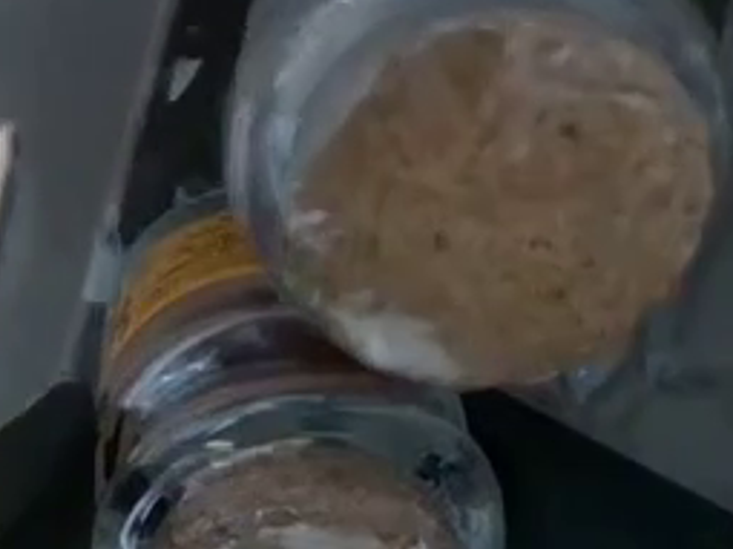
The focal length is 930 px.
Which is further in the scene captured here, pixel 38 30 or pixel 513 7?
pixel 38 30

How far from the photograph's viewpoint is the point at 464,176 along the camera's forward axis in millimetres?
66

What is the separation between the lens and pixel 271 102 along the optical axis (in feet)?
0.23

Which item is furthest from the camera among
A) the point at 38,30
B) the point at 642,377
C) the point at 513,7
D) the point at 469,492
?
the point at 642,377

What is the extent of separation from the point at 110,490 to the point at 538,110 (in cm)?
5.1

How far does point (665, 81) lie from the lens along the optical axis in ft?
0.22

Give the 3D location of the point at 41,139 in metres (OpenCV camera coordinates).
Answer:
(-0.047, -0.020, 0.130)

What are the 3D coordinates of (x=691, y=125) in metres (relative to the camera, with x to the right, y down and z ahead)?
(0.021, -0.010, 0.067)

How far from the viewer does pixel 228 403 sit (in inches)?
3.28

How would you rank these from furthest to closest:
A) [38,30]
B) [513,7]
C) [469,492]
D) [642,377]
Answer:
[642,377] → [38,30] → [469,492] → [513,7]

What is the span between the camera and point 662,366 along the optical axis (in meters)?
0.15

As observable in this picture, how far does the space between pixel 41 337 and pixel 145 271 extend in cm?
4.7

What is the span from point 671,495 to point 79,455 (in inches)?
1.99

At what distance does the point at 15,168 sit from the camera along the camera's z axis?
13.1 cm

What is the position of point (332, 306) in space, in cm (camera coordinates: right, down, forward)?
(-0.3, 0.2, 7.0)

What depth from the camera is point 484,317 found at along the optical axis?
0.07 meters

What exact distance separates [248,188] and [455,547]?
0.122ft

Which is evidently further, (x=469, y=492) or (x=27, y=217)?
(x=27, y=217)

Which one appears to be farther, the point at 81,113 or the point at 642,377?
the point at 642,377

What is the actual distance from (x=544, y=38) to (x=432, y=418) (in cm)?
3.6

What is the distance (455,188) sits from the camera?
2.61 inches

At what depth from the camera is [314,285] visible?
7.0 centimetres
